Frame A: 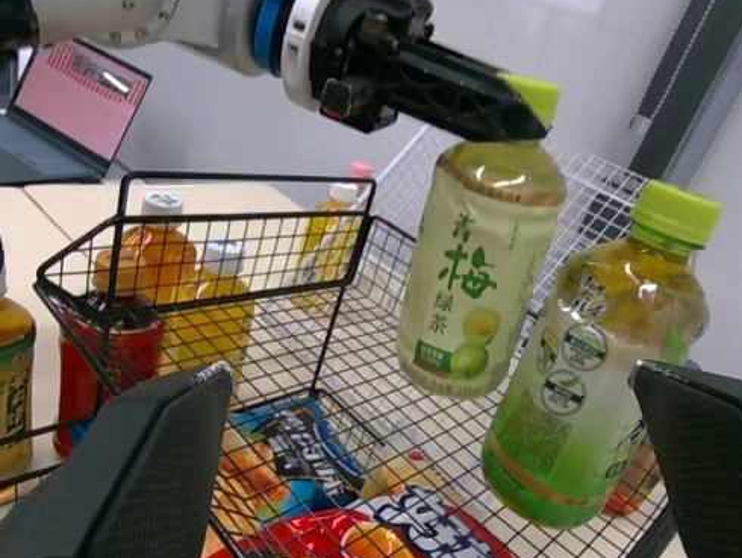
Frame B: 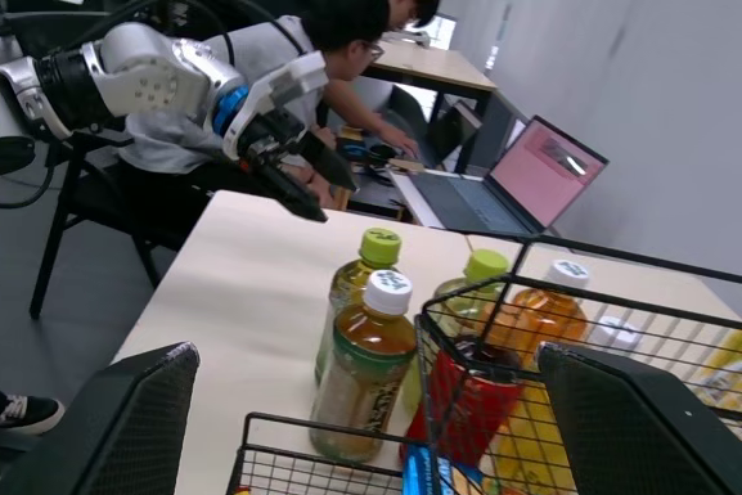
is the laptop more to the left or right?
Right
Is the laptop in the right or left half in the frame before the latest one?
Left
